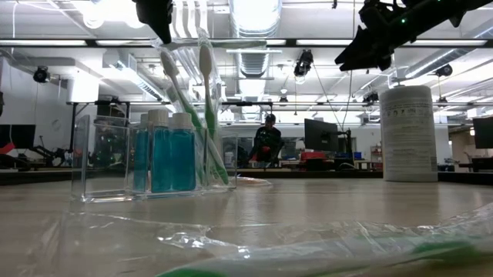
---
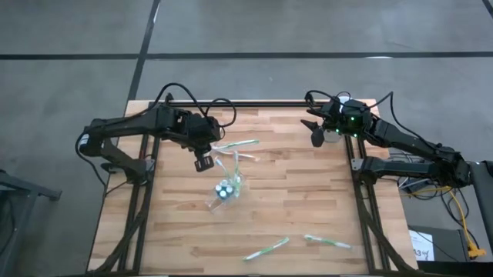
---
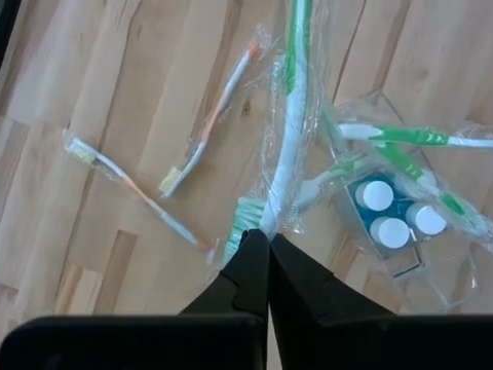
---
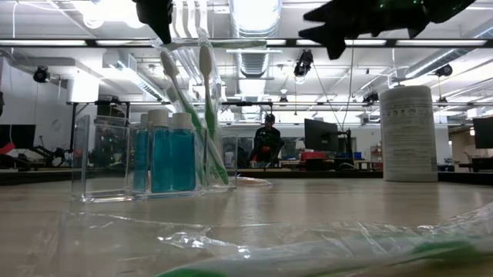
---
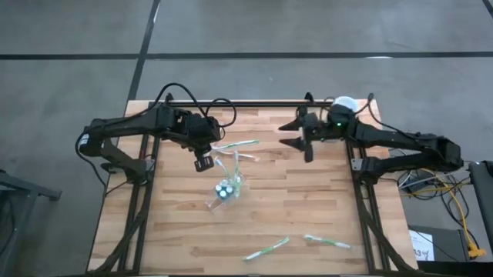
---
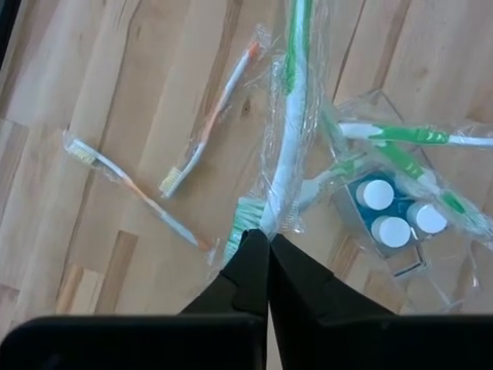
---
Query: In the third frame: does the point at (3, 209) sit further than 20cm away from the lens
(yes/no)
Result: Yes.
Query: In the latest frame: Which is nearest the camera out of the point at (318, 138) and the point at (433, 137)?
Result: point at (433, 137)
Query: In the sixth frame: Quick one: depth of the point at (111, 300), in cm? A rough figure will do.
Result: 35
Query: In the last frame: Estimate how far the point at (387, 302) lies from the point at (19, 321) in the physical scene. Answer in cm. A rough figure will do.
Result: 40
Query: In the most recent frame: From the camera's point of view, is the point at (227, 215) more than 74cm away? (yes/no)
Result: No.
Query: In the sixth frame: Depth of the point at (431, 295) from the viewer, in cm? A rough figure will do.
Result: 34
